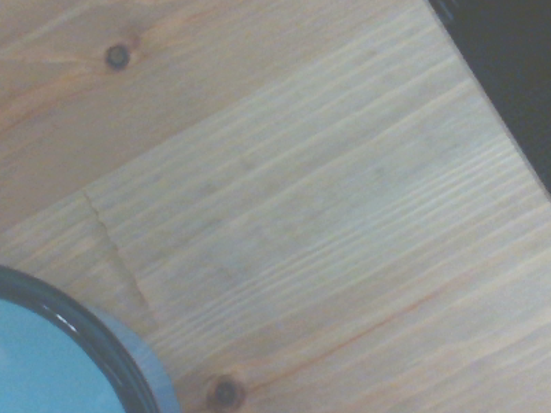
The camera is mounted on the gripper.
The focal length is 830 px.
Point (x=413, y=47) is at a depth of 24.8 centimetres.
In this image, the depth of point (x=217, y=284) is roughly 23.7 centimetres.
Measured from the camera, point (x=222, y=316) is 23.6 centimetres away.
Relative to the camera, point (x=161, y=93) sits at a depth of 24.4 centimetres.
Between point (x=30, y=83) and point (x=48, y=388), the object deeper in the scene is point (x=30, y=83).
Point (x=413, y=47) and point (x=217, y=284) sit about 9.0 centimetres from each other.
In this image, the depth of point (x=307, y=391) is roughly 23.3 centimetres.
